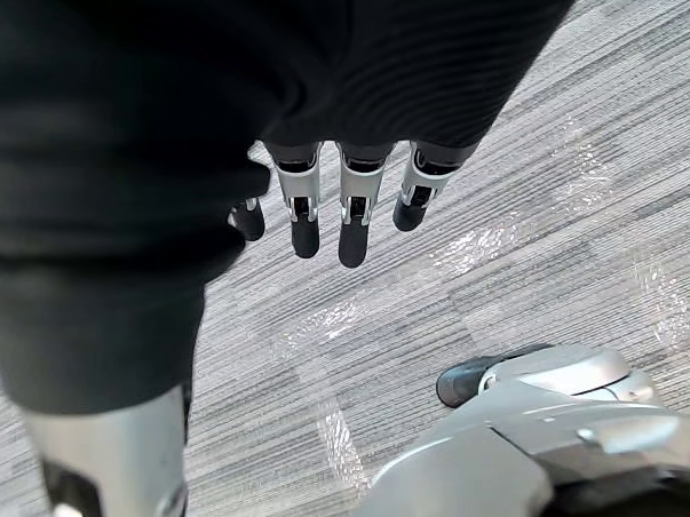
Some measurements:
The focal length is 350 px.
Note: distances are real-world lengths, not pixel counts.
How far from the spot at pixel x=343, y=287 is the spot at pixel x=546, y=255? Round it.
31 cm or so.
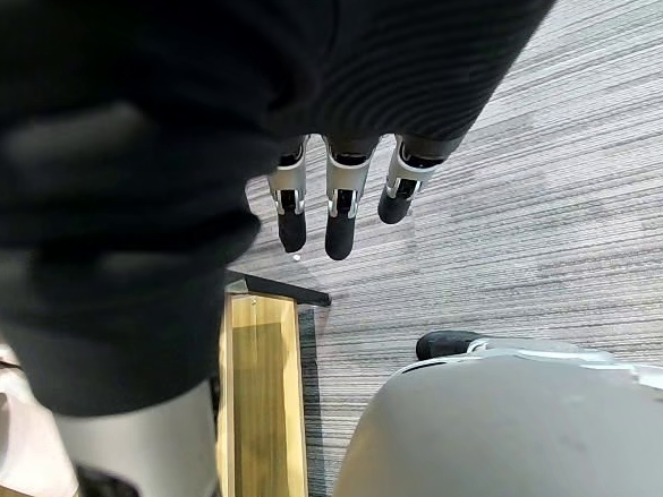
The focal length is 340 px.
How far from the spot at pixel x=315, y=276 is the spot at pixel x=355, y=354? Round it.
17 cm or so.
